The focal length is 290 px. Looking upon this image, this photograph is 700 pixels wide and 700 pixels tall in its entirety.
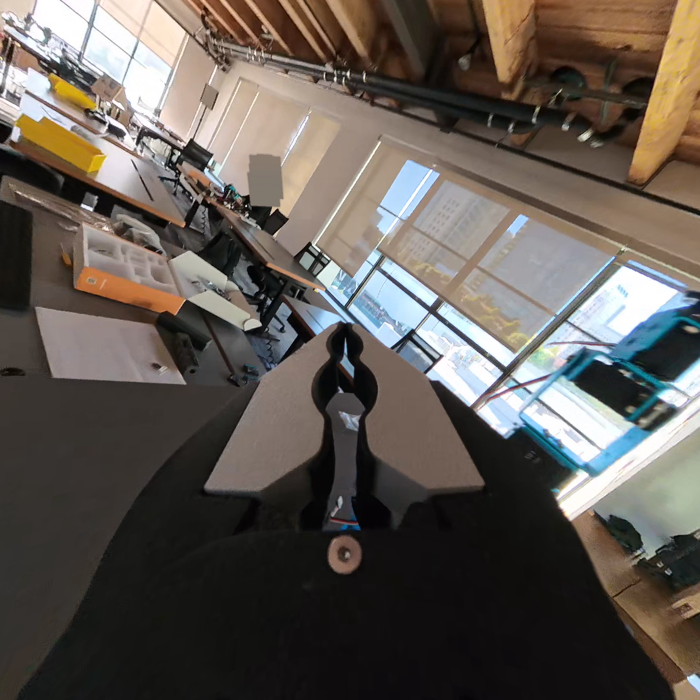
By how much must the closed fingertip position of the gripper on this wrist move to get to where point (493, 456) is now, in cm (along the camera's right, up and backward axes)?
(3.6, -3.9, 8.2)

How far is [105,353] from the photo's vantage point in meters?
0.77

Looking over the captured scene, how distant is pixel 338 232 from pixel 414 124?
182.5cm

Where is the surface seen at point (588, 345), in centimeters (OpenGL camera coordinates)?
(240.0, 4.2, -295.9)

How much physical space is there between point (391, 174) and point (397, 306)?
2049 mm

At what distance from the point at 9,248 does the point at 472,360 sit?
12.196 feet

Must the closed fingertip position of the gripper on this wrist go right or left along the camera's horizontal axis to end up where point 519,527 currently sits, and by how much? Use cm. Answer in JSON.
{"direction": "right", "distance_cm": 3.5}

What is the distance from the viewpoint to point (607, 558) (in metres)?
2.23

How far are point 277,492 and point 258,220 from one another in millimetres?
4554

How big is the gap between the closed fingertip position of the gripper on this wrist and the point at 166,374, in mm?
871

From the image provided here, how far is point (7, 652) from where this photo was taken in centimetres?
14.7

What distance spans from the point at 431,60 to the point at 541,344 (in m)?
3.25

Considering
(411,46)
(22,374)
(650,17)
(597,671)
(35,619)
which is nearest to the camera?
(597,671)

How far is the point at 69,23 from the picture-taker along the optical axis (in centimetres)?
497.8

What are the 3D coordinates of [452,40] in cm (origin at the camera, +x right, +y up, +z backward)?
(105.3, 318.9, -302.4)

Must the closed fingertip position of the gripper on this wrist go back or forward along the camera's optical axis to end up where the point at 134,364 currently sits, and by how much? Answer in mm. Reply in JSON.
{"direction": "forward", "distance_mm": 646}

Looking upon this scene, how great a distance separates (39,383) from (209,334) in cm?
94.0

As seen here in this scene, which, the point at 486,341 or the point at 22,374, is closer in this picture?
the point at 22,374

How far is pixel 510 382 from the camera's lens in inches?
130.42

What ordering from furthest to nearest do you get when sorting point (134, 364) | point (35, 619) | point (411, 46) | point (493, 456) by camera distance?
1. point (411, 46)
2. point (134, 364)
3. point (35, 619)
4. point (493, 456)

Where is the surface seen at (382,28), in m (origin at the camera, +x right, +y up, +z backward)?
(0.394, 3.883, -3.544)

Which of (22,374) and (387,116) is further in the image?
(387,116)

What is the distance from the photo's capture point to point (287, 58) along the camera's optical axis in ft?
16.12

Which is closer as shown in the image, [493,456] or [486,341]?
[493,456]

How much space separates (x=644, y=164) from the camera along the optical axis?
7.836 ft

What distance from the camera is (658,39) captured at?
1.90 meters

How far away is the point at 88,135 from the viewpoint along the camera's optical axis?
2116 millimetres
